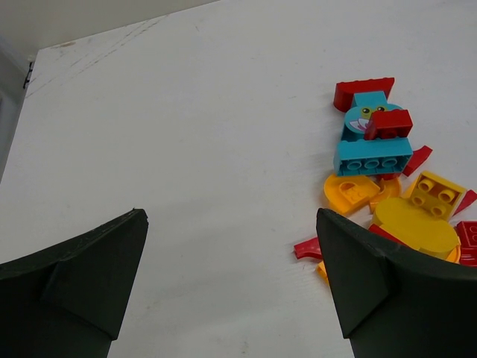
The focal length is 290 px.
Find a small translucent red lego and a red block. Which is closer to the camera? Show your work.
Small translucent red lego: at (421, 154), depth ≈ 28.9 cm
Red block: at (393, 123), depth ≈ 25.5 cm
Compare the depths: 25.5 < 28.9
Closer: red block
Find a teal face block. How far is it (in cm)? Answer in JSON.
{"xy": [361, 156], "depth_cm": 26.1}
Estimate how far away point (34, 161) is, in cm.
38.7
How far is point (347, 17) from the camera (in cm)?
43.6
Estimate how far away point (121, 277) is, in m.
0.122
